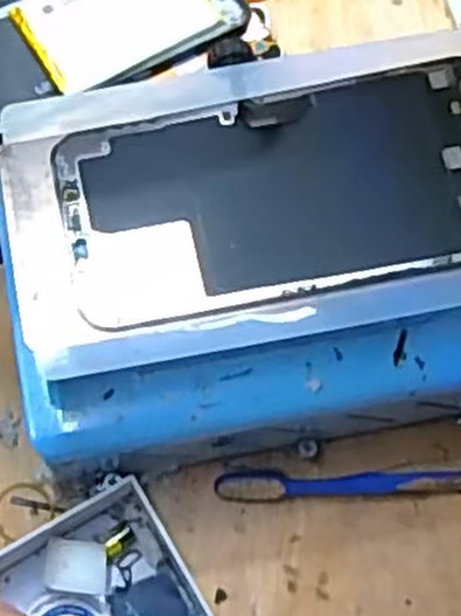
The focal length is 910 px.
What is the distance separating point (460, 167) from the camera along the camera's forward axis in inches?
12.92

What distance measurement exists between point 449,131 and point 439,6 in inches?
8.61

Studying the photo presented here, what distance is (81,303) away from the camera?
30.6 cm

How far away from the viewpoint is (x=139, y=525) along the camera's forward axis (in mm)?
405

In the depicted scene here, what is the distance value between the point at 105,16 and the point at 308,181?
0.206 m

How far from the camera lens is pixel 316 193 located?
323 millimetres

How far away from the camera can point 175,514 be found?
16.43 inches

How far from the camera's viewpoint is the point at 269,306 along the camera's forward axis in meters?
0.311

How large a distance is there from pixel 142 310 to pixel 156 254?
20 millimetres

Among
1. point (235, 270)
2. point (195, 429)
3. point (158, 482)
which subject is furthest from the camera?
point (158, 482)

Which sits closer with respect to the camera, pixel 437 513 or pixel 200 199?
pixel 200 199

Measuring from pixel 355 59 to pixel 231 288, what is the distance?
0.335 feet

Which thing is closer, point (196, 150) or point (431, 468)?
point (196, 150)

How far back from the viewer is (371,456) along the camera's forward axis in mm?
433

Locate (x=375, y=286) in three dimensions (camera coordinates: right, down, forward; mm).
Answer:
(49, -7, 315)

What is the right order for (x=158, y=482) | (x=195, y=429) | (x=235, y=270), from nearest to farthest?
(x=235, y=270) → (x=195, y=429) → (x=158, y=482)

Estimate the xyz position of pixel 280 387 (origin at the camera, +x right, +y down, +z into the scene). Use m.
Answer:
(0.019, 0.031, 0.357)

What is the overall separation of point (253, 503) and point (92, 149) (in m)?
0.185

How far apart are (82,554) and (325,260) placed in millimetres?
165

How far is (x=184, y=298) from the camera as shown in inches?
12.11

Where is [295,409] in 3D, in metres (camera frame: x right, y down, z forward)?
(0.025, 0.039, 0.358)

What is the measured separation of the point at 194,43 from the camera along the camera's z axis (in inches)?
18.58

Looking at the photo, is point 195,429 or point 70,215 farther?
point 195,429
